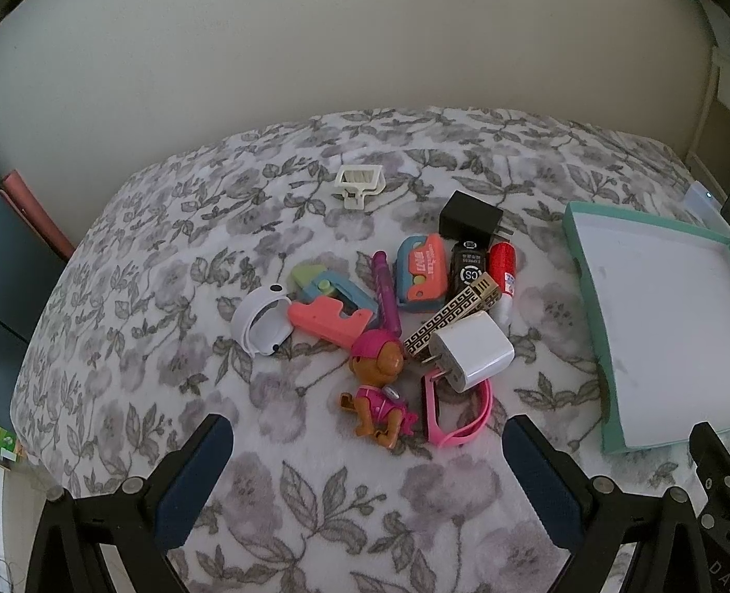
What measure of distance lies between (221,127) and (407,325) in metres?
0.61

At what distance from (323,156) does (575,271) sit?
35.3 centimetres

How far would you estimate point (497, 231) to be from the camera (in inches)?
10.96

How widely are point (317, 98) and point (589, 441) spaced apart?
2.085 ft

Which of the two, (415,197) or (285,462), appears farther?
(415,197)

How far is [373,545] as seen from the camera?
164 millimetres

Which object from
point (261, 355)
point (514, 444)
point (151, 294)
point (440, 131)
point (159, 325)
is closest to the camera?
point (514, 444)

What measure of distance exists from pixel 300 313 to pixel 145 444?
0.21 metres

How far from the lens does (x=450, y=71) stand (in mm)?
431

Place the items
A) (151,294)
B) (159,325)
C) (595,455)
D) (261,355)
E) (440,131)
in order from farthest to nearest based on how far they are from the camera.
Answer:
(440,131), (151,294), (159,325), (261,355), (595,455)

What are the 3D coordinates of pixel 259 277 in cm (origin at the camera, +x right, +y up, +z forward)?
(-10.8, 2.1, 31.6)

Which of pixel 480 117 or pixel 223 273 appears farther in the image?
pixel 480 117

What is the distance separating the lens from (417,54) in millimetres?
419

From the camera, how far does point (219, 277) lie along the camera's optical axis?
329 millimetres

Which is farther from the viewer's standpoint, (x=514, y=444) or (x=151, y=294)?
(x=151, y=294)

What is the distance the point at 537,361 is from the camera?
214 millimetres

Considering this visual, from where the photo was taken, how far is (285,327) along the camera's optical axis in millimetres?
267

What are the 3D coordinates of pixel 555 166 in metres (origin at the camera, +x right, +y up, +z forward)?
(0.230, 0.164, 0.317)

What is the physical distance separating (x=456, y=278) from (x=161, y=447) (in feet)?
1.00

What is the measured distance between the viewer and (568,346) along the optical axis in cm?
21.4

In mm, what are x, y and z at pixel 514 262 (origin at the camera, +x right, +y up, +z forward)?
(128, 31, 251)

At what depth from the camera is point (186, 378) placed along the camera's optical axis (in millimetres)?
265

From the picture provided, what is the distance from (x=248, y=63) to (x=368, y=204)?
42.9cm
